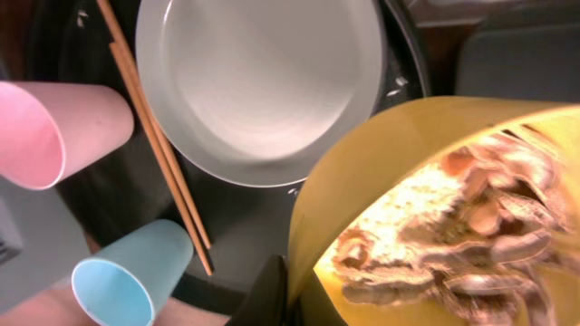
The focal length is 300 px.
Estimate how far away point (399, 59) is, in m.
0.203
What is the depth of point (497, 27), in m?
0.185
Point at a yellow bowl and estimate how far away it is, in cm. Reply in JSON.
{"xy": [405, 139], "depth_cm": 7.6}
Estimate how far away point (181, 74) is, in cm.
24.8
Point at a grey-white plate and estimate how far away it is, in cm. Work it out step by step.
Position in the image: (263, 68)
Edges: (146, 93), (377, 93)
Size in the image = 377 − 146 = 231 px
Physical size ≈ 18.4 cm
Depth = focal length × physical size ÷ size in the image = 300 × 18.4 ÷ 231 = 23.9 cm
